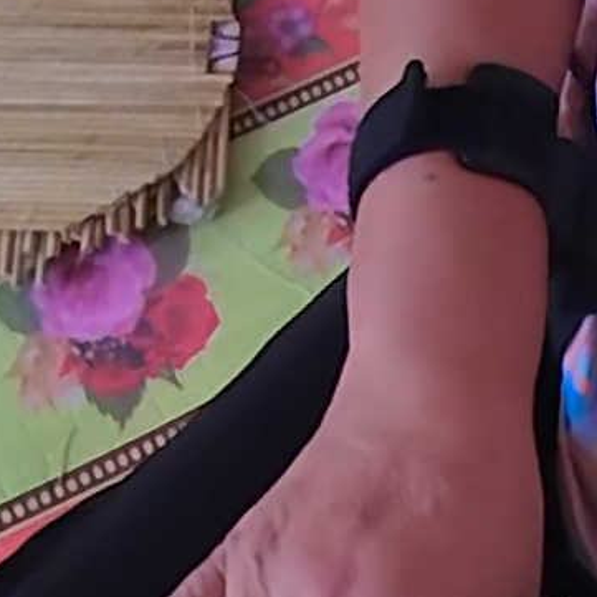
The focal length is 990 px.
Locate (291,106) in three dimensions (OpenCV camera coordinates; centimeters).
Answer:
(-0.3, -15.5, 83.9)

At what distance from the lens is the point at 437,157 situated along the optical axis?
29.0 centimetres

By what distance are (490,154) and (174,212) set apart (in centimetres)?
52.7

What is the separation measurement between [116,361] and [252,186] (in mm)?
175

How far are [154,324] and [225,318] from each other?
0.060 metres

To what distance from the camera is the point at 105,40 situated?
846mm

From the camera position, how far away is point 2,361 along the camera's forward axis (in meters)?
0.800

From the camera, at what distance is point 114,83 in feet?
2.737

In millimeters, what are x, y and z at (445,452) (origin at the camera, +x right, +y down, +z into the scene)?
(39, 41, 256)

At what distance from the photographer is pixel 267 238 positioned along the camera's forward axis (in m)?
0.801

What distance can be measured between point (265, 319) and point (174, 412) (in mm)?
96

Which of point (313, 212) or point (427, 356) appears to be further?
point (313, 212)

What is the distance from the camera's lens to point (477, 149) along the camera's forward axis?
0.291 m

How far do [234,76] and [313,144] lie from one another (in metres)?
0.082

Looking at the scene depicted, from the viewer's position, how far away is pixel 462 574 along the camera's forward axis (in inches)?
9.24

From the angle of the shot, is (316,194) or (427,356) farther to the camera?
(316,194)

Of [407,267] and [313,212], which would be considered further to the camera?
[313,212]

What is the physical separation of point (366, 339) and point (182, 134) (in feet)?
1.821

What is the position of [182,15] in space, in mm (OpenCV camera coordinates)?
(-91, -227, 852)

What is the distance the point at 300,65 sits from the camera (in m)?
0.848

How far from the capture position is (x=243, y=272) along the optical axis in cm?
78.3
